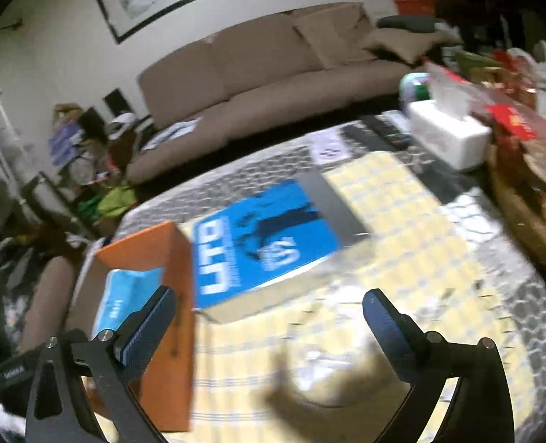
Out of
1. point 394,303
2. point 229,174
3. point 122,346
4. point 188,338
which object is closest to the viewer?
point 122,346

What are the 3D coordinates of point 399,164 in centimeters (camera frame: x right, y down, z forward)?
(23.6, -10.7, 36.4)

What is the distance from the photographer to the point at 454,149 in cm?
28.0

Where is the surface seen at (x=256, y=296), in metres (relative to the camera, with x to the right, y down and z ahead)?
(-0.019, 0.086, 0.249)

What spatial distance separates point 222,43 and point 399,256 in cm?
157.3

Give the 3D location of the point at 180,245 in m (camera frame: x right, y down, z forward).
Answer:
(-0.136, 0.036, 0.311)

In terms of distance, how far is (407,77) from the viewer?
40.9 centimetres

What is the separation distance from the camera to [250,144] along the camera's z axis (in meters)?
0.998

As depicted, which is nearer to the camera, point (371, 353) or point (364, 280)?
point (371, 353)

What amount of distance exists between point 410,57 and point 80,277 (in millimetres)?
1928

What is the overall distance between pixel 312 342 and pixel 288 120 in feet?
3.025

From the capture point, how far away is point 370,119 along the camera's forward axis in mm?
500

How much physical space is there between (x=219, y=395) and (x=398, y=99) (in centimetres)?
128.5

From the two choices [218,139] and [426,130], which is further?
[218,139]

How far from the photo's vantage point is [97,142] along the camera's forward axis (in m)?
1.280

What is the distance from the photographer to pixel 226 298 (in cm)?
24.2

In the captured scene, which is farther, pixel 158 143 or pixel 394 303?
pixel 158 143

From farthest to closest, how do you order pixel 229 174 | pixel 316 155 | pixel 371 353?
pixel 229 174
pixel 316 155
pixel 371 353

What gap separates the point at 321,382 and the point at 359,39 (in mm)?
1676

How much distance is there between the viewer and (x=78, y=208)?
4.179 feet

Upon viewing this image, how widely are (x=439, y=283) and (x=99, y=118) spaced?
206.4 centimetres

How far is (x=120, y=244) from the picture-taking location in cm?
34.1

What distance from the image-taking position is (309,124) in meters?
0.956
